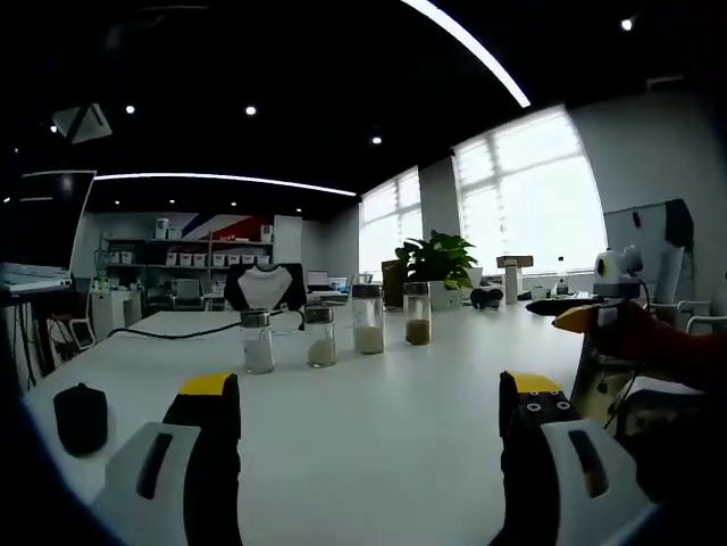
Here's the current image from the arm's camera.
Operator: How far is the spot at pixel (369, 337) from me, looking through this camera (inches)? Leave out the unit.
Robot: 15.7
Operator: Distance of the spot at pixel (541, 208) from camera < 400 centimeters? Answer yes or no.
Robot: yes
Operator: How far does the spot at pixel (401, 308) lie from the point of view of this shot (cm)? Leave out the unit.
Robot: 115.8
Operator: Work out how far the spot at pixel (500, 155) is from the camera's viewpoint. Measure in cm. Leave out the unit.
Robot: 221.6
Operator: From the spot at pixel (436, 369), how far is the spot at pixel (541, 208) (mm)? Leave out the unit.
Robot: 2367
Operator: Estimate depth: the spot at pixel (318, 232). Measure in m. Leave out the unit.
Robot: 5.544
